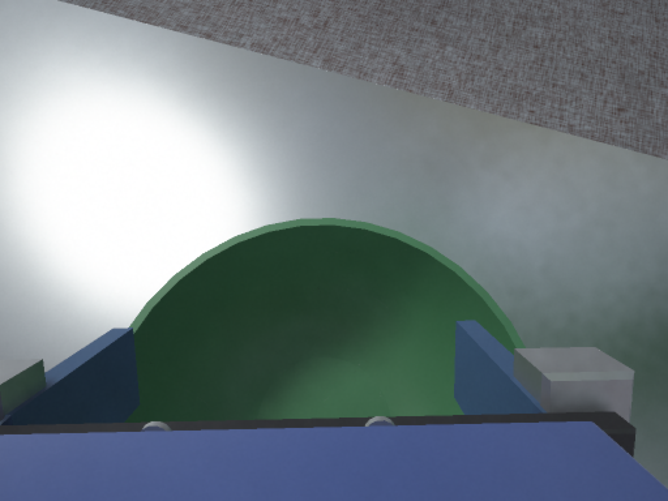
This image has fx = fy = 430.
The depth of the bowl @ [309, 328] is 19.6 centimeters.
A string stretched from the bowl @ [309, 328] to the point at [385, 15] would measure 116.7 centimeters.
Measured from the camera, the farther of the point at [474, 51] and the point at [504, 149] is the point at [474, 51].
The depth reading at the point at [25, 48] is 27.4 centimeters.
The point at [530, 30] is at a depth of 112.1 centimeters.
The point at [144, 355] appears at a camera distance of 15.4 centimeters.
